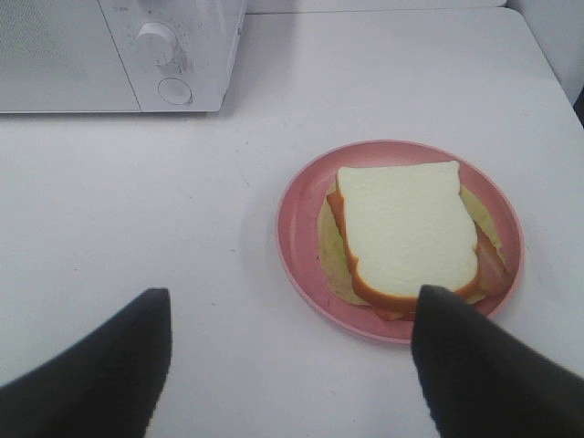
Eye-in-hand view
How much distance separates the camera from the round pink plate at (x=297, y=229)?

42.1 centimeters

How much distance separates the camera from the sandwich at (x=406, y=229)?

37.0 centimeters

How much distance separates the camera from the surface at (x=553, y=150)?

48.6 centimeters

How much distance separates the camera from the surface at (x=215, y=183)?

47.6 centimeters

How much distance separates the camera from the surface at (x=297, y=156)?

49.5 centimeters

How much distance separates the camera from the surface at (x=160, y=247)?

43.0 centimeters

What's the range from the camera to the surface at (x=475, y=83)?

56.0 centimeters

